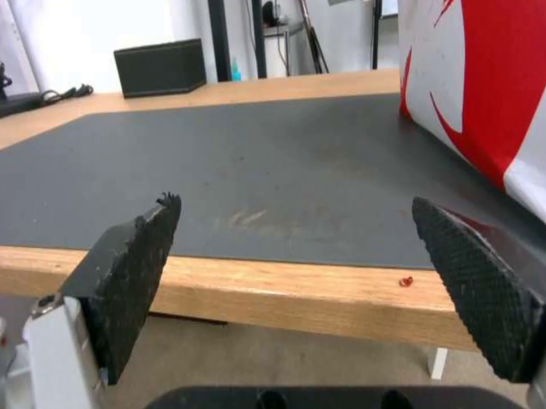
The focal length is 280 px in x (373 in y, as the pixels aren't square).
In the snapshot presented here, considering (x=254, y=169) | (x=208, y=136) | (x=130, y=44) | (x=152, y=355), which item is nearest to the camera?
(x=254, y=169)

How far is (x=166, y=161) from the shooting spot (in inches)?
14.20

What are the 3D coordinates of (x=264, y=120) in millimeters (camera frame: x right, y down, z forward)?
(-14, -103, 454)

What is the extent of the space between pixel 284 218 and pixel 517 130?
170 mm

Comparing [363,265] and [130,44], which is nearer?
[363,265]

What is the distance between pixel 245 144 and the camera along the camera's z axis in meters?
0.378

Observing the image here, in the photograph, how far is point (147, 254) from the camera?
9.7cm

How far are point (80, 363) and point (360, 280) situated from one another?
6.24 inches

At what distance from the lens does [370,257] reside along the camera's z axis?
0.631 ft

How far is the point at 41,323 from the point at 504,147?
0.857 feet

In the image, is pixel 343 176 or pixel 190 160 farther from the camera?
pixel 190 160

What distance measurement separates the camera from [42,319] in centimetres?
6.6

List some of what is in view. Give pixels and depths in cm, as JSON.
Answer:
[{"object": "tiny red scrap", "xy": [406, 282], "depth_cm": 17.9}]

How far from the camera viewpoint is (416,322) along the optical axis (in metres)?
0.172

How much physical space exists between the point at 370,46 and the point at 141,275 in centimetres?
295.2

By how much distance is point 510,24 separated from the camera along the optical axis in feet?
0.582

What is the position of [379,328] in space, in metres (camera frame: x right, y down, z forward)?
(0.069, 0.060, 0.179)

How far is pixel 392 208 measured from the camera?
0.759 feet
